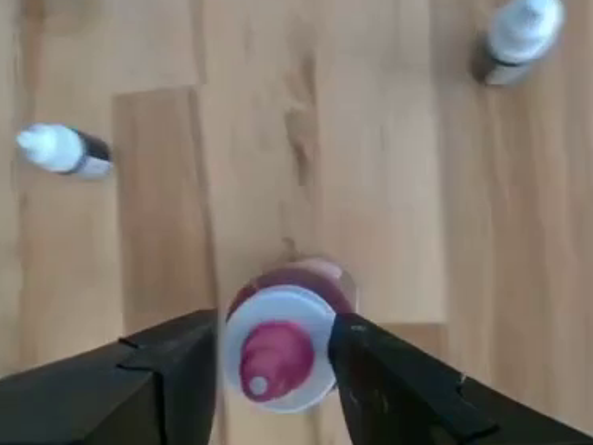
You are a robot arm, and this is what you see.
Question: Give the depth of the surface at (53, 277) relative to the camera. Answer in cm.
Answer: approx. 20.4cm

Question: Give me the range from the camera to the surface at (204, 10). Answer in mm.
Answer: approx. 197mm

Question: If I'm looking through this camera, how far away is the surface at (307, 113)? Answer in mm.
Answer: approx. 194mm

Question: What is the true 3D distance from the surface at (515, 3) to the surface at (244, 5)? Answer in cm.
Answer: approx. 9.2cm

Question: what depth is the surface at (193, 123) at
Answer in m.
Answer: approx. 0.198m

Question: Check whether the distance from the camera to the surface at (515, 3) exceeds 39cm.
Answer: no

